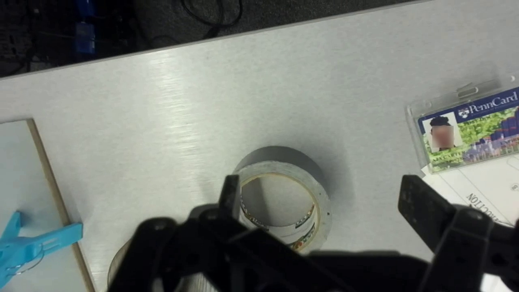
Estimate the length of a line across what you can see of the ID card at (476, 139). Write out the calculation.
Physical size ≈ 5.2 cm
Edges: (466, 102), (483, 160)
Apparent size = √((483 - 466)² + (160 - 102)²) = 60 px
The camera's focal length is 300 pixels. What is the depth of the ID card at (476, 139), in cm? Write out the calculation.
Distance from the camera = focal length · physical size / apparent size = 300 · 5.2 / 60 = 26.0 cm
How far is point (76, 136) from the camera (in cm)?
31.6
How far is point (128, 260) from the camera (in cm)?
9.1
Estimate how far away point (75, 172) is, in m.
0.329
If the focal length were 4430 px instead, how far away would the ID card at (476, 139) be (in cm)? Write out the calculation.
Distance from the camera = focal length · physical size / apparent size = 4430 · 5.2 / 60 = 383.9 cm
